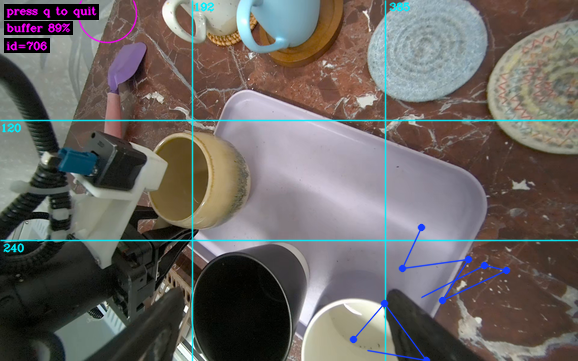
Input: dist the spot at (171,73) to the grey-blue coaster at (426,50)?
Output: About 36.8 cm.
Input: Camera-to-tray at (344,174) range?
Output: About 23.4 cm.
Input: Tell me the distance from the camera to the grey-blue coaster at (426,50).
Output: About 21.1 cm.
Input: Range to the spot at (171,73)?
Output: About 34.8 cm.
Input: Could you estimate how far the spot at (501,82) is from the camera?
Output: About 18.8 cm.
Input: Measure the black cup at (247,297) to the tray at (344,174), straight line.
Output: About 16.8 cm.
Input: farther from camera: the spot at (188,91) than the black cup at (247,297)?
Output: Yes.
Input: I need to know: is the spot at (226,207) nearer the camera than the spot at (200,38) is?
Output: Yes.
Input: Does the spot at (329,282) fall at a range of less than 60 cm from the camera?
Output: Yes.
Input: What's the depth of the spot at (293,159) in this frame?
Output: About 25.7 cm.
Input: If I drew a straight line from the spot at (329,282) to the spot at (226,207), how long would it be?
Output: About 14.0 cm.
